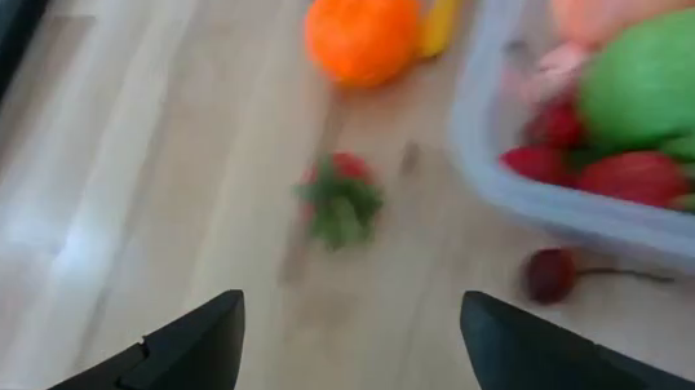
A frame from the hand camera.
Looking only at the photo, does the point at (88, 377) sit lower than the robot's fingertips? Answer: yes
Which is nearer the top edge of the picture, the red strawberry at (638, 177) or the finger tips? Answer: the red strawberry at (638, 177)
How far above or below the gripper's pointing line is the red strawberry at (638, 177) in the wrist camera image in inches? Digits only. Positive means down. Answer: -1.0
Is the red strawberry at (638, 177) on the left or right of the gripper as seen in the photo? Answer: right
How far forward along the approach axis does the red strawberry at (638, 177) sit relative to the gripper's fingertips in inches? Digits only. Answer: 1.6
